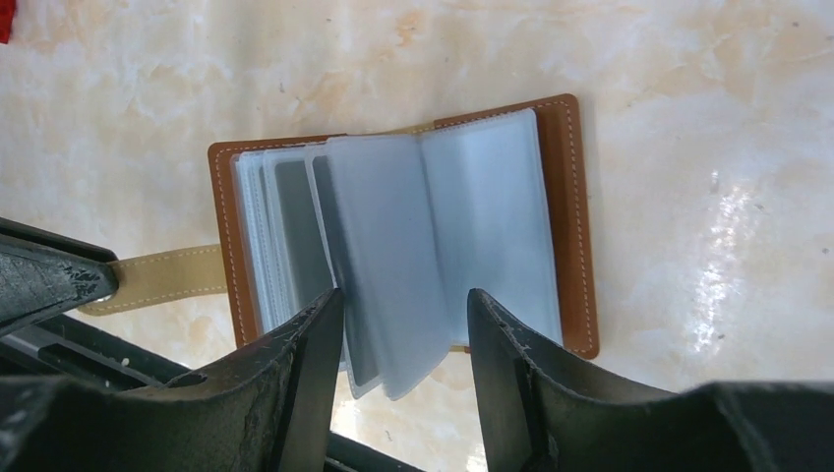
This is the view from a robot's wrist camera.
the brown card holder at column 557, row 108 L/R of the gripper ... right
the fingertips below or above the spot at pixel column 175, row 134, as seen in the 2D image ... below
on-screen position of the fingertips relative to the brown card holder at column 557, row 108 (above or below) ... below
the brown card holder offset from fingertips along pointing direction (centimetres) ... 6.3
